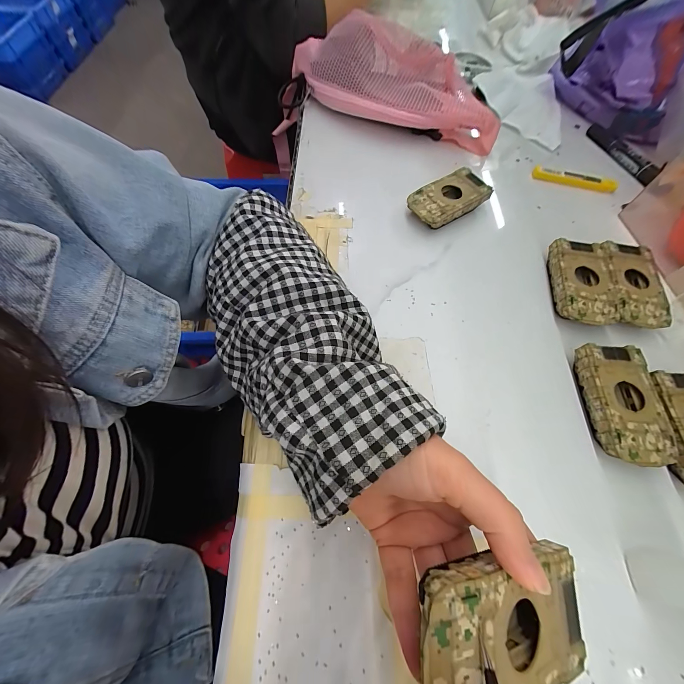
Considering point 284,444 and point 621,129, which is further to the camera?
point 621,129

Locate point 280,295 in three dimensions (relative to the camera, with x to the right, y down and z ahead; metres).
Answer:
(-0.043, -0.032, 0.201)

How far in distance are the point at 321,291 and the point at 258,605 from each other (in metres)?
0.215

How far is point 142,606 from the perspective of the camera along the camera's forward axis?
0.231 meters

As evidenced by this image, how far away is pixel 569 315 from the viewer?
0.896 ft

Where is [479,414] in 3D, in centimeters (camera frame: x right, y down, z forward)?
(12.0, 6.3, 25.0)

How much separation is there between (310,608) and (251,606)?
0.128ft

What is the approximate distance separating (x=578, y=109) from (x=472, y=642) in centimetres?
66.4

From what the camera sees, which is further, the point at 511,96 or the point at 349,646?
the point at 511,96

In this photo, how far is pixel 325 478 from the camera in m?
0.138

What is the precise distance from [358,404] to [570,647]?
5.73 inches

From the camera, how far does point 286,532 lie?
205 mm

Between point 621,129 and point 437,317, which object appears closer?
point 437,317

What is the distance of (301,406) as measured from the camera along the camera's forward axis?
0.486ft

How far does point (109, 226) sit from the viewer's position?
171 millimetres

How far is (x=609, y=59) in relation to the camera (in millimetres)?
410

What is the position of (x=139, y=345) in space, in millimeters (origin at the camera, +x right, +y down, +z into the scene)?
(-136, 2, 193)

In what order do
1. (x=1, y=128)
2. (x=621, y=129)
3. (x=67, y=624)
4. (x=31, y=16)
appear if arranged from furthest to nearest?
(x=31, y=16) → (x=621, y=129) → (x=67, y=624) → (x=1, y=128)

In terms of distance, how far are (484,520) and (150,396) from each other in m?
0.227

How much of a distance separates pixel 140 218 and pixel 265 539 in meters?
0.235

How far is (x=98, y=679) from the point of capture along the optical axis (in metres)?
0.195

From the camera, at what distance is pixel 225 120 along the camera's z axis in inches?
27.82

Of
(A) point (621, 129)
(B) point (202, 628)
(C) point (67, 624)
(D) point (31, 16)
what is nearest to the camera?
(C) point (67, 624)
